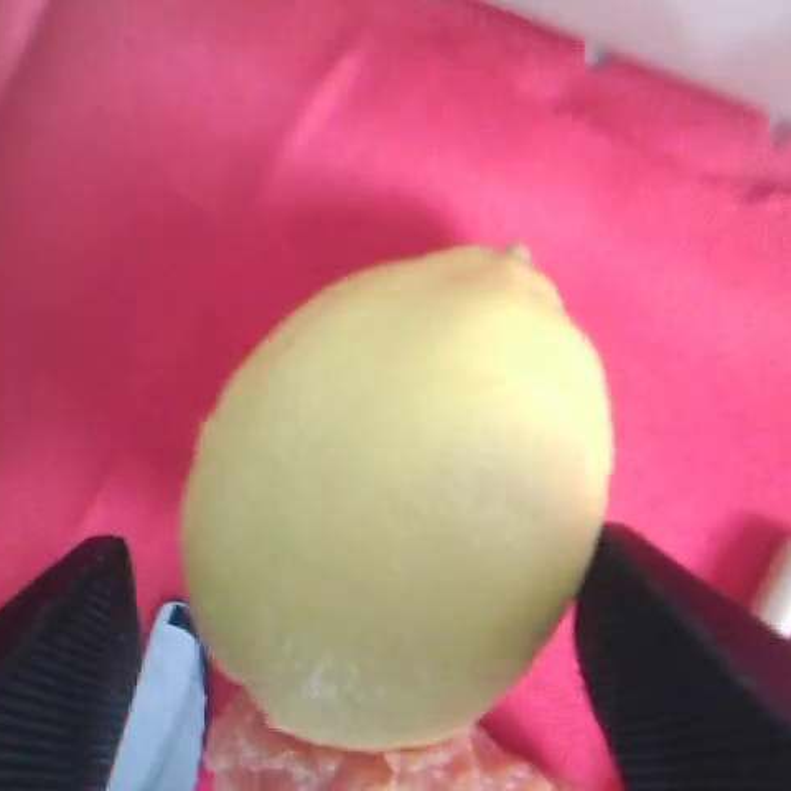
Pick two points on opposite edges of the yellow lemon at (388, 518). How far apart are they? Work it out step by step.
Real size: about 5.6 cm
Edge pixels: (180, 518), (603, 518)
Size in the image = 603 - 180 = 423 px
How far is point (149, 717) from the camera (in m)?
0.153
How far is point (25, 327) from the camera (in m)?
0.160
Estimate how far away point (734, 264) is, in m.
0.137
